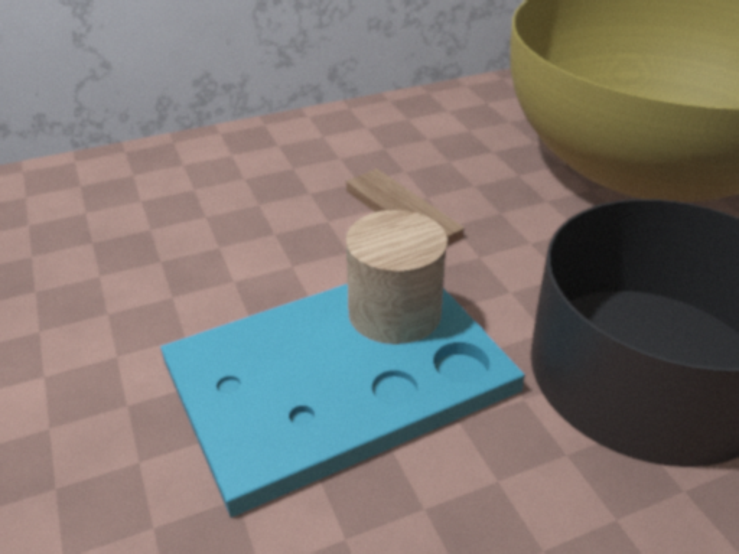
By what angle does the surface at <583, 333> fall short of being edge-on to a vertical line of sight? 0 degrees.
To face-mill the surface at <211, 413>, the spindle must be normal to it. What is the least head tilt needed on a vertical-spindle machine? 0 degrees.
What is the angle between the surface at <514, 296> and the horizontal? 0 degrees.
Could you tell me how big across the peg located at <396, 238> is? 4 cm.
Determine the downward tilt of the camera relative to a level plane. 39 degrees.
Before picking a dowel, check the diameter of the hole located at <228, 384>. 1 cm.
